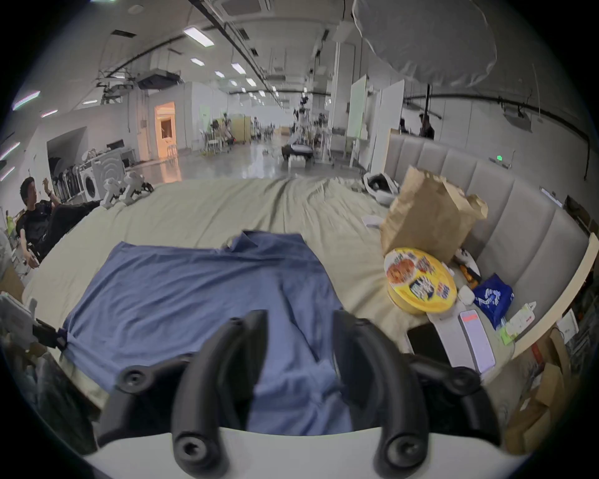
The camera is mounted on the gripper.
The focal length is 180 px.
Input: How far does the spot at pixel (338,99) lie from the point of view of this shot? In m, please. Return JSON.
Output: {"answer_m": 4.12}
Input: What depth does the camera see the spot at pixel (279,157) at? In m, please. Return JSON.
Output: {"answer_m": 4.02}
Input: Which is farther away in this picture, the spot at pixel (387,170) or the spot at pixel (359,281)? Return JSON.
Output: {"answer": "spot at pixel (387,170)"}
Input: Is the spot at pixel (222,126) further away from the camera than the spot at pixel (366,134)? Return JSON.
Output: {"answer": true}
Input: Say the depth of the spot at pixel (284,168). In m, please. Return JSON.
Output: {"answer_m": 3.26}
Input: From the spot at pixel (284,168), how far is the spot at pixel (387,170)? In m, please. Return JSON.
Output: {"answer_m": 2.66}
